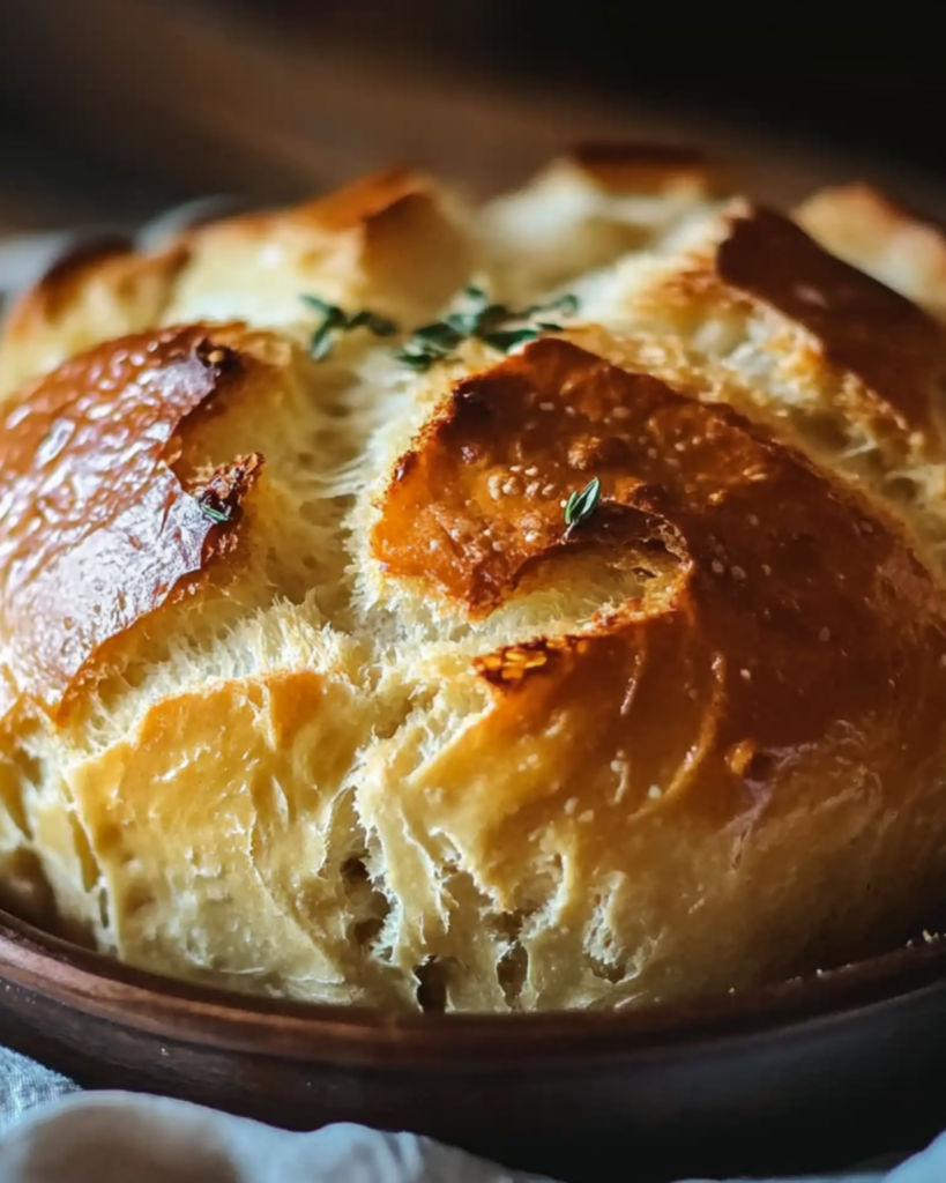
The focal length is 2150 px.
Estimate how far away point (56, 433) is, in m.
0.414
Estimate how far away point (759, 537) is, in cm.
37.4
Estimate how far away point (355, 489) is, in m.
0.396
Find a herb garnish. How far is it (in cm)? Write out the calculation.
Location: (481, 328)
Edge pixels: (397, 351), (578, 304)
Size in pixels = sqrt((578 - 397)^2 + (351 - 304)^2) = 187 px
Actual size ≈ 3.7 cm
Distance from the camera = focal length * actual size / size in pixels = 2150 * 3.7 / 187 = 42.5 cm
